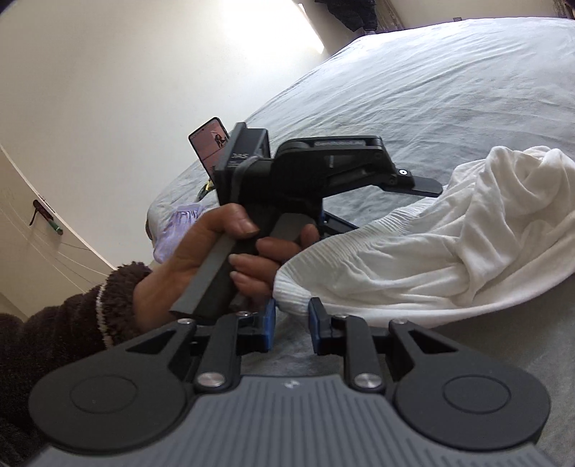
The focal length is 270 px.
For this image, is the spot at pixel (358, 74) less than 400 mm away from the camera?
no

Now find how far the spot at pixel (212, 151) is from the spot at pixel (329, 287). Measure in mm.
413 mm

Camera distance of the spot at pixel (212, 151)? Measure in mm.
477 mm

dist the spot at pixel (426, 69) to the spot at pixel (358, 74)? Measure in mm.
322 mm

